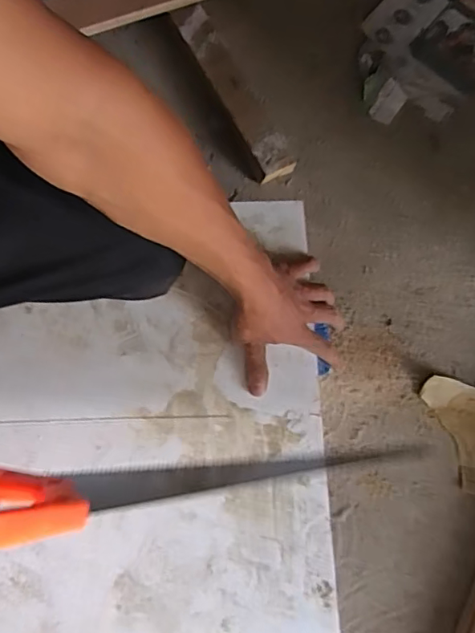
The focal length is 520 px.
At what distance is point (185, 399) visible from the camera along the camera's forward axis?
0.529 meters

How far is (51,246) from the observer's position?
38.5cm

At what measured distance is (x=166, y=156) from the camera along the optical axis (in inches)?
11.31

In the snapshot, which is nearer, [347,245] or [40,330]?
[40,330]

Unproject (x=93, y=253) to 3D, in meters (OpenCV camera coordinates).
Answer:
(-0.116, -0.052, 0.398)

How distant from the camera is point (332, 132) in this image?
0.671m

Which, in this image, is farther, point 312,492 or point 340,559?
point 340,559

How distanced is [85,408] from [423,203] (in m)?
0.480

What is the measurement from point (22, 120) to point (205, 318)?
329 millimetres

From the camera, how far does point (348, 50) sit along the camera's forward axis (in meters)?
0.669

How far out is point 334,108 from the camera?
66.9 cm

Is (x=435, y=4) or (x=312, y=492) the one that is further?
(x=435, y=4)

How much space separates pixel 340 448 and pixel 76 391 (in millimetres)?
312

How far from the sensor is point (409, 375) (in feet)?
2.141

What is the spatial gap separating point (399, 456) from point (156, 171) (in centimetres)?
48.9

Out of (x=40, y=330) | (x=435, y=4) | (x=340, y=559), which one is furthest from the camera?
(x=435, y=4)

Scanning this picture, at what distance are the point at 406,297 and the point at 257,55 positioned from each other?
0.366 m

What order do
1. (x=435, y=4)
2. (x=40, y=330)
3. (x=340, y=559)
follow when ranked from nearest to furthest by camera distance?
(x=40, y=330), (x=340, y=559), (x=435, y=4)

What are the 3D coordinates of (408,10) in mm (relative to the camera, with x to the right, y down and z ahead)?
(230, -419, 690)

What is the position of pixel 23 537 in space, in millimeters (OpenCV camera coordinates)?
(-132, 134, 319)

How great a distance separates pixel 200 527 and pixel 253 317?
0.700ft

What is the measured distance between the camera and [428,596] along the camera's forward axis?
630 millimetres

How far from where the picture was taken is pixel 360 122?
675 mm
